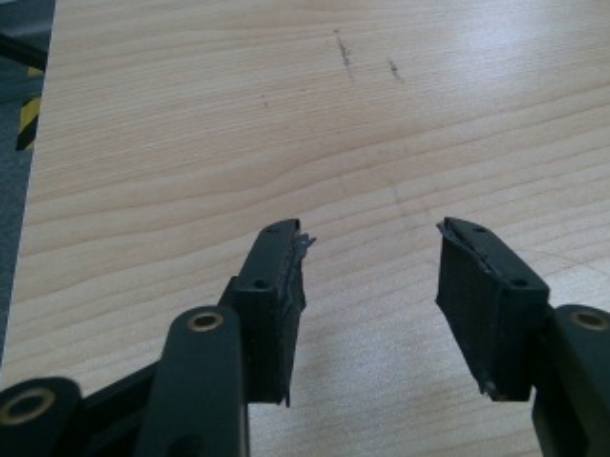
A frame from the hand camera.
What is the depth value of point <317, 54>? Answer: 20.7cm
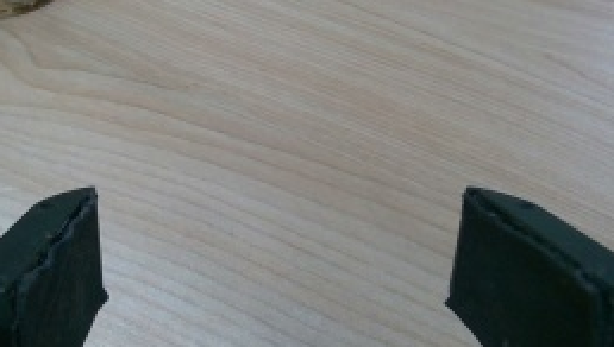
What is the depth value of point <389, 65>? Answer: 22.5cm
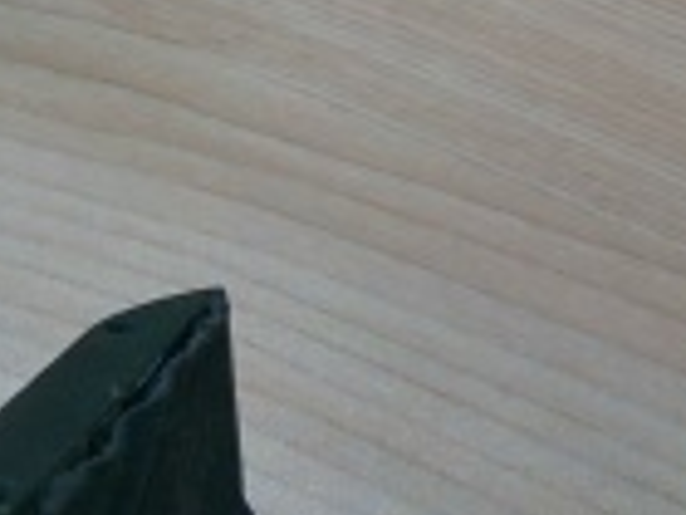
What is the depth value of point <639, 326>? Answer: 16.0cm
